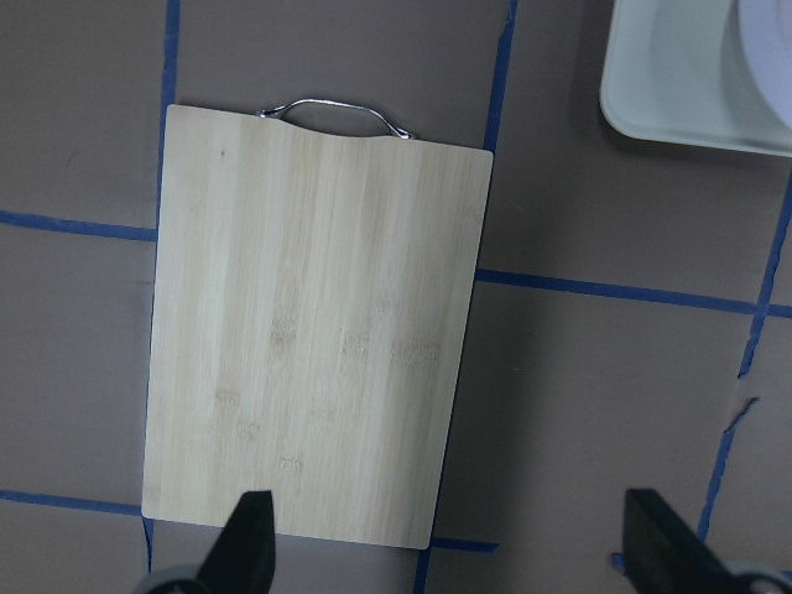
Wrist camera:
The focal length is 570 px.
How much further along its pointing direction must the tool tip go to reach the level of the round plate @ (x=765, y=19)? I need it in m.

0.288

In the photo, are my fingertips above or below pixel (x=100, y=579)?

above

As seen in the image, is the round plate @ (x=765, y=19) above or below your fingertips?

above

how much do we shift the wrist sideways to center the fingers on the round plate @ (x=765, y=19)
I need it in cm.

25.4 right

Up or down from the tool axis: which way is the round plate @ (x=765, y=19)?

up

